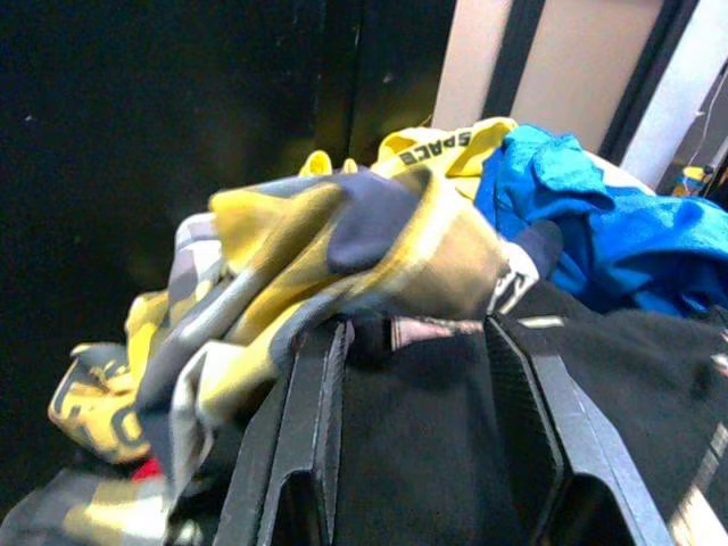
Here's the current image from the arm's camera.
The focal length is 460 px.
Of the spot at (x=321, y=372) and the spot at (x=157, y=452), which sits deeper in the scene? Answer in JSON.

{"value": "spot at (x=157, y=452)"}

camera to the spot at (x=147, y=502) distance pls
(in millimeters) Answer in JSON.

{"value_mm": 169}

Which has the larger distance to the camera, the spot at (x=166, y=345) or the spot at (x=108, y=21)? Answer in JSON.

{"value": "spot at (x=108, y=21)"}

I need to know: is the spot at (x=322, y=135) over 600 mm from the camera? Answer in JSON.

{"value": false}

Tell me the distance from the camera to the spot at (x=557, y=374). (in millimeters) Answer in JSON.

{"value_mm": 80}

